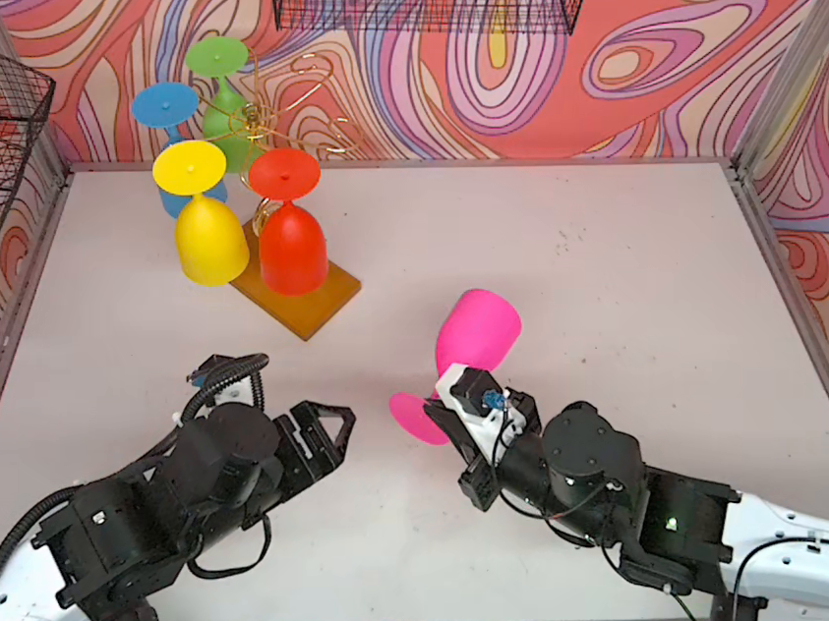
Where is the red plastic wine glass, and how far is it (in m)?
(293, 255), 0.851 m
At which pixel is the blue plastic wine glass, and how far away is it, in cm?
(167, 105), 82.4 cm
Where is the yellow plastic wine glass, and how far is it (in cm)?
(212, 246), 82.8 cm
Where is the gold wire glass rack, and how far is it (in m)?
(255, 127), 0.838 m
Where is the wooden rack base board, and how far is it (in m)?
(307, 313), 1.027 m
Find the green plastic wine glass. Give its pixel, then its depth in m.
(226, 121), 0.838 m
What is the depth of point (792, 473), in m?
0.909
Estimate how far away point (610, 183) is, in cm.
123.8
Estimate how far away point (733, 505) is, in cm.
55.3
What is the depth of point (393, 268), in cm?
110.2
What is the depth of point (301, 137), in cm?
124.0
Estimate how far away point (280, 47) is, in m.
1.107
